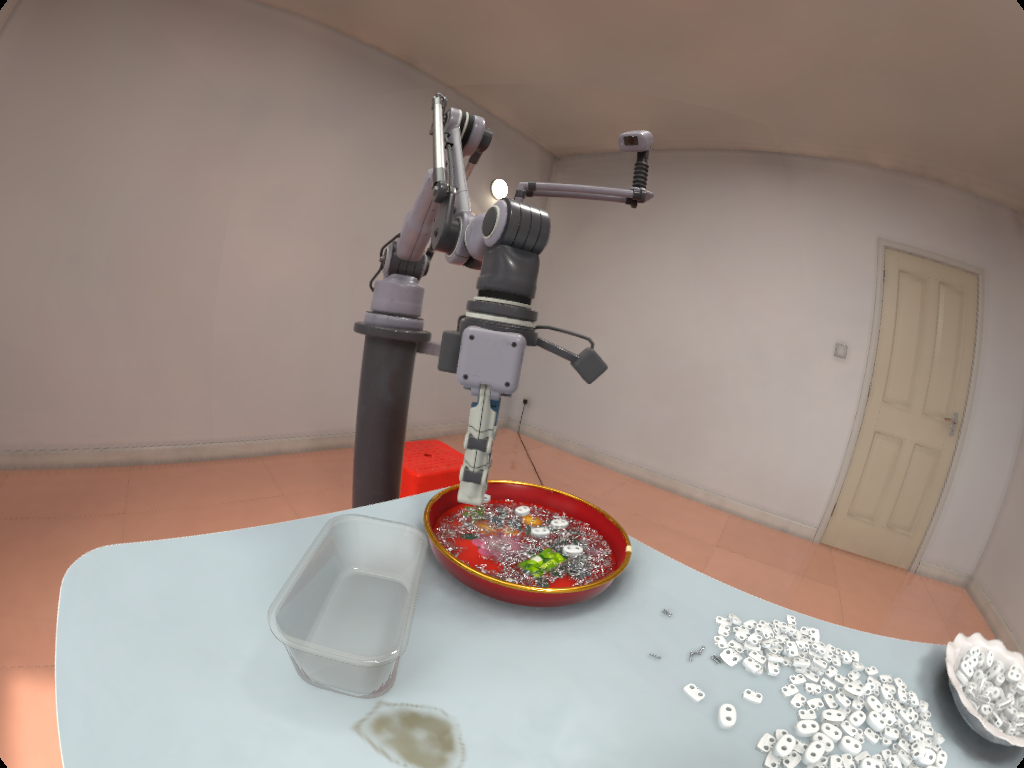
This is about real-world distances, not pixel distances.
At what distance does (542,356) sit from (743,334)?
166.9cm

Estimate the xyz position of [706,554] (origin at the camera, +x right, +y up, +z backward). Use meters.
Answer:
(1.019, -0.893, -1.687)

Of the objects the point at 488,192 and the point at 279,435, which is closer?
the point at 279,435

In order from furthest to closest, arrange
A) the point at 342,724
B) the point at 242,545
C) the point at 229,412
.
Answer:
1. the point at 229,412
2. the point at 242,545
3. the point at 342,724

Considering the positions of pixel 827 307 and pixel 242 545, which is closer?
pixel 242 545

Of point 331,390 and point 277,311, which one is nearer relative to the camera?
point 277,311

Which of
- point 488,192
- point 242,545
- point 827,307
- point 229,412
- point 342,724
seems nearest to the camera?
point 342,724

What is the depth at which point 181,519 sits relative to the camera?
1.085 meters

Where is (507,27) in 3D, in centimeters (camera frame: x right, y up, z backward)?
(-2.4, 193.0, -143.1)

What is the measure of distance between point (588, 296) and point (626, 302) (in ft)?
1.118

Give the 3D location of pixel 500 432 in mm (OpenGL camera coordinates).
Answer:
(-101, -428, -3353)

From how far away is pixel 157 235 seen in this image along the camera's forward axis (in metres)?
1.163

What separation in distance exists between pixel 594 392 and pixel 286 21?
3.363m

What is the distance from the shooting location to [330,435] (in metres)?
2.200

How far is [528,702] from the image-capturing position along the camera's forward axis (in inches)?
8.00

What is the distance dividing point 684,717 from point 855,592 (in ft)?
7.160

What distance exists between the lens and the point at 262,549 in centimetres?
29.6

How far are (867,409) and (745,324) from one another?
1.026 metres

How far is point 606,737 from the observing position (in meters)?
0.174

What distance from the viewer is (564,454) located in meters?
3.048

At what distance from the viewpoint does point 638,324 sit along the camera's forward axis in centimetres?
271.4

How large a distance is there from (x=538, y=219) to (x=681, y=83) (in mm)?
2305

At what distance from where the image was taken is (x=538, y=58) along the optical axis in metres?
1.693
